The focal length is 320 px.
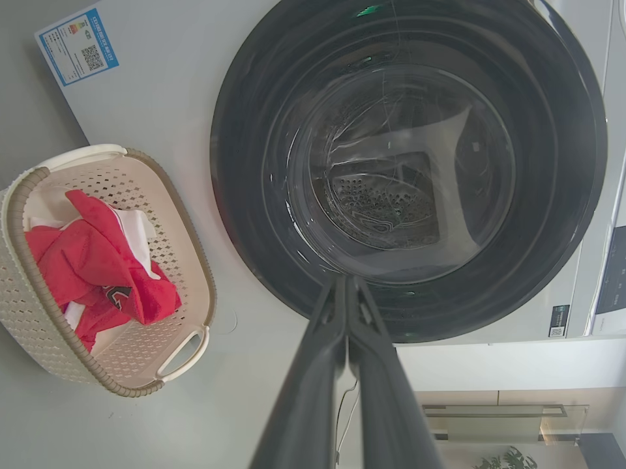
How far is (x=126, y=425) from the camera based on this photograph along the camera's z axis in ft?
1.691

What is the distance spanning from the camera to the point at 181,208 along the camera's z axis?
0.452m

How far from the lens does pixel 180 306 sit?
0.501 meters

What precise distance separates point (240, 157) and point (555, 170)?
14.02 inches

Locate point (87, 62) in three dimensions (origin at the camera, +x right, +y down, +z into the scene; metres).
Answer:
(-0.264, -0.201, 0.395)

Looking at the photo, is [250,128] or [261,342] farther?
[261,342]

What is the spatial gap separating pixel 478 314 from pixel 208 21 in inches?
18.87

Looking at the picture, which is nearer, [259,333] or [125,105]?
[125,105]

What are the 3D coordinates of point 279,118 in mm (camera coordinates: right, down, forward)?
(-39, -138, 394)

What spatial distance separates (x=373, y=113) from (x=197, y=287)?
1.200ft

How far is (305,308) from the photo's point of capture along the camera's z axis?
1.495 ft

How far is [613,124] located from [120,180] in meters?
0.576

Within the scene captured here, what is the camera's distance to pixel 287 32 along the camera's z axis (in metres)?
0.336

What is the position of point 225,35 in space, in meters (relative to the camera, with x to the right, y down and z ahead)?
(-0.094, -0.217, 0.362)

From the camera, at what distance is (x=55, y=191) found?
1.299ft

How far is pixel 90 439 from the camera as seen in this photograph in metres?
0.454

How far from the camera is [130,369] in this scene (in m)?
0.432

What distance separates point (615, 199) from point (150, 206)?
0.597 metres

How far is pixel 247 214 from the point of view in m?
0.420

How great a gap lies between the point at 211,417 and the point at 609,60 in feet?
2.994
